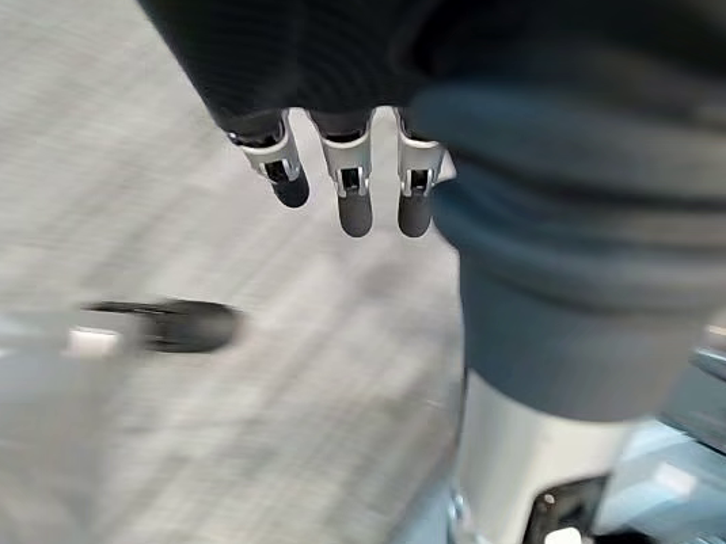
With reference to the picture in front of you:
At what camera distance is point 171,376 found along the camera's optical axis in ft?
1.76

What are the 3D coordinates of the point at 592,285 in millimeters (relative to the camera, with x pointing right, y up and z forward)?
(33, -2, 60)

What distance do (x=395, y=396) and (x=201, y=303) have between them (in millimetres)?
308

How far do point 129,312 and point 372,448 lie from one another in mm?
373

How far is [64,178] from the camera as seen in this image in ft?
1.66

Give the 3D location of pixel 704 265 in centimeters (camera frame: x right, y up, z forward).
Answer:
(4.9, 0.1, 5.7)

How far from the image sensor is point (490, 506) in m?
0.09

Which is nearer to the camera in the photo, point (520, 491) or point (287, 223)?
point (520, 491)

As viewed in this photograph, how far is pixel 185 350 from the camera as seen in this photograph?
21.04 inches

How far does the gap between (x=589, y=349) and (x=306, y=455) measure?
59.1 cm

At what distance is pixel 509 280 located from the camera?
0.222 feet

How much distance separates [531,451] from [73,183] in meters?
0.57

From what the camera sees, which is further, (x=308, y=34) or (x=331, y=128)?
(x=331, y=128)

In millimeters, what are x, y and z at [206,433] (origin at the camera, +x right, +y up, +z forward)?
(-195, -204, 548)

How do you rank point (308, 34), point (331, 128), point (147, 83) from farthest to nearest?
1. point (147, 83)
2. point (331, 128)
3. point (308, 34)

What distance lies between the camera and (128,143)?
1.727 feet

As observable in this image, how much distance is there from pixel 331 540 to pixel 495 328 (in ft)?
2.13

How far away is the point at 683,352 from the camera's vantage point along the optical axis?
2.60 inches

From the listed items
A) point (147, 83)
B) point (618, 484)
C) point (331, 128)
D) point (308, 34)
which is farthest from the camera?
point (147, 83)

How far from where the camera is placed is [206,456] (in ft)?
1.80

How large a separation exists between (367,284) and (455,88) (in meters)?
0.57

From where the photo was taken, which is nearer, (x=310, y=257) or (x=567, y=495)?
(x=567, y=495)

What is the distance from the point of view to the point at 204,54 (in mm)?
71
